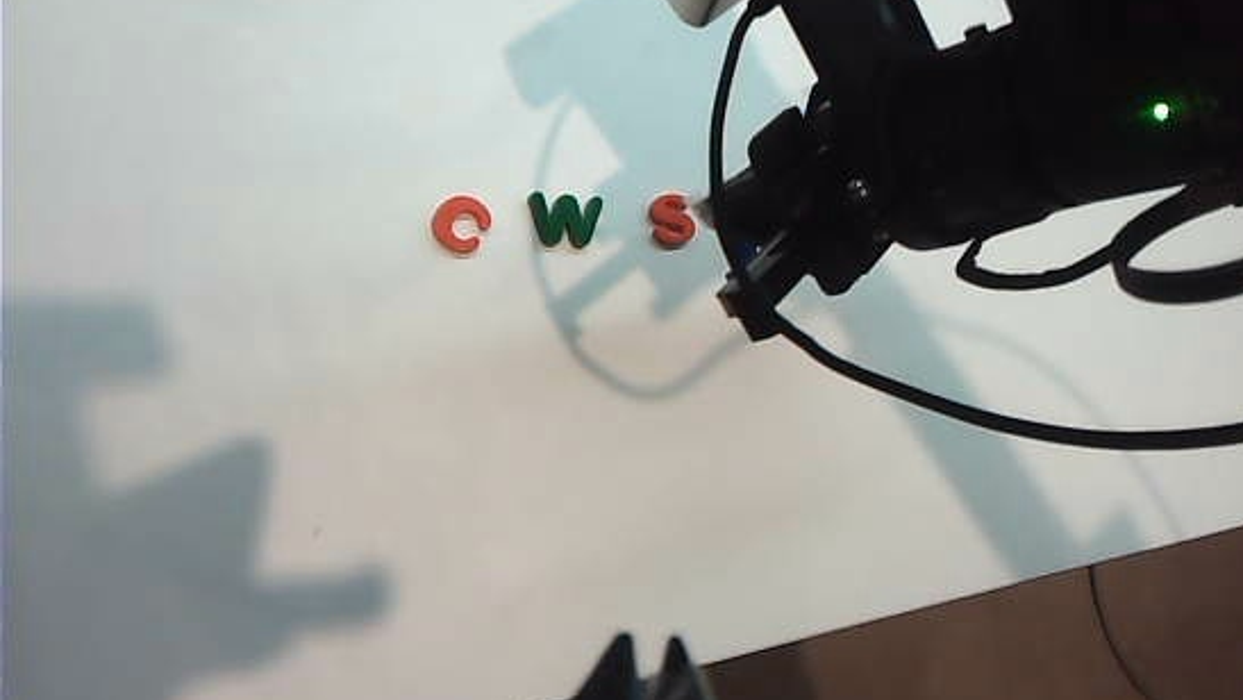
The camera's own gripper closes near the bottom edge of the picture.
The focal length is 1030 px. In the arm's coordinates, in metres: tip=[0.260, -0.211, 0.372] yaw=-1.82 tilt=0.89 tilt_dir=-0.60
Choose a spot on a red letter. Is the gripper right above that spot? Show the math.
Red letter: pixel (457, 207)
Going straight down, the gripper lands at: (359, 605)
Offset right in the picture: about 0.018 m
Offset up in the picture: about 0.161 m
Picture right, in the arm's axes = (cos(yaw), sin(yaw)) = (cos(-1.82), sin(-1.82)) = (-0.247, -0.969)
Picture up, in the arm's axes = (-sin(yaw), cos(yaw)) = (0.969, -0.247)
Move = offset right * picture right + offset up * picture up = 0.018 * (-0.247, -0.969) + 0.161 * (0.969, -0.247) = (0.152, -0.057) m
Goal = tip + move = (0.260, -0.211) + (0.152, -0.057) = (0.412, -0.268) m
Length of the move = sqrt(0.152^2 + (-0.057)^2) = 0.162 m
Lined up (within 0.02 m)? 0.162 >= 0.02, so no
